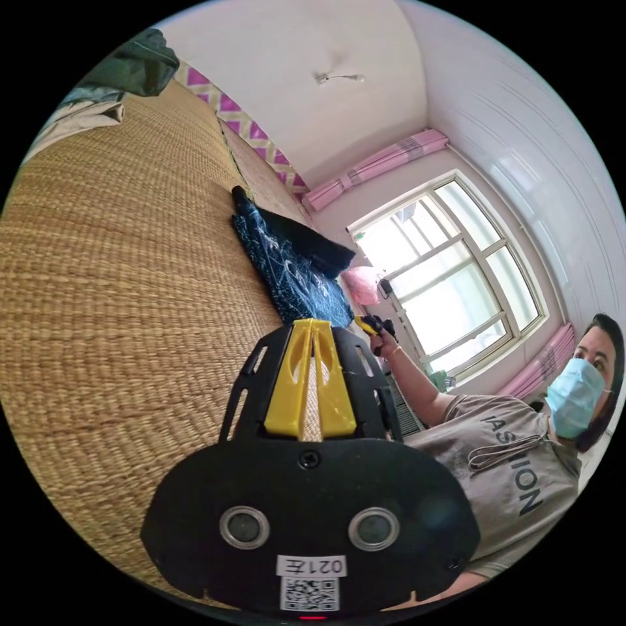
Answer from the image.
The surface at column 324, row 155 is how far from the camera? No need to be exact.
185 centimetres
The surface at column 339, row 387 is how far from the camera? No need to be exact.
8 centimetres
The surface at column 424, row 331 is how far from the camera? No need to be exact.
206 centimetres
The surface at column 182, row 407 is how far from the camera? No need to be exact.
11 centimetres
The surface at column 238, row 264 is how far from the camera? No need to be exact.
27 centimetres
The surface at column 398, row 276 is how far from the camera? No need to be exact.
215 centimetres
